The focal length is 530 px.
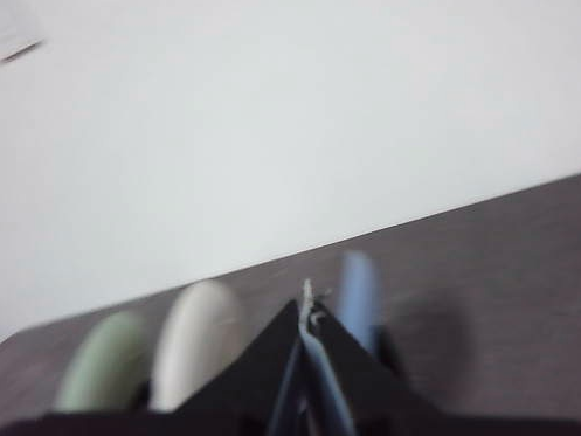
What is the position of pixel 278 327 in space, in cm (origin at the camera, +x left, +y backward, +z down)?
(0.2, -11.2, 2.3)

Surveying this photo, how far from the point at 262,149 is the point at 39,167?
39.7 cm

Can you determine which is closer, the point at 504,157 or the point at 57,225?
the point at 504,157

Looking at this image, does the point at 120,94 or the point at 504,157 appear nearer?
the point at 504,157

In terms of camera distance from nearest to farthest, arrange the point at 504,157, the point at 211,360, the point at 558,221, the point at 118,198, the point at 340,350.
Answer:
the point at 340,350 → the point at 211,360 → the point at 558,221 → the point at 504,157 → the point at 118,198

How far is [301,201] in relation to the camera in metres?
0.854

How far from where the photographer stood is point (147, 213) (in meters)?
0.921

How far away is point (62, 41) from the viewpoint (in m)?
0.803

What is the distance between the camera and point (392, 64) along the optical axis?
72.2 cm

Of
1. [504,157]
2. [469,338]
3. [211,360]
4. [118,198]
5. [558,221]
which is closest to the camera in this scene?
[211,360]

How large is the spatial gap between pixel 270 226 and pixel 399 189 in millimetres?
224

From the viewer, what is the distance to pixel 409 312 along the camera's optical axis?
64.2 centimetres

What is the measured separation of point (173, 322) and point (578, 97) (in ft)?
1.927

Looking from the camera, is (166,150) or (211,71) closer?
(211,71)

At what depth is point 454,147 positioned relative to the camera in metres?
0.759

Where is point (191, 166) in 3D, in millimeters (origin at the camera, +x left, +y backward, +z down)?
(162, -862, -84)

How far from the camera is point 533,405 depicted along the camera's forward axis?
468 millimetres

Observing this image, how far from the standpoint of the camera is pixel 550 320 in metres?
0.539

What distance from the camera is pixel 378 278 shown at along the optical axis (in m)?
0.733

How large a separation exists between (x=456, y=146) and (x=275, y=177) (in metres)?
0.280

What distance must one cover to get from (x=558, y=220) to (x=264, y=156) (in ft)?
1.403

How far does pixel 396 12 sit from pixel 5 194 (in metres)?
0.737

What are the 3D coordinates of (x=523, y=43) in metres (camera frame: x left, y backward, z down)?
(-0.301, -0.673, -0.225)
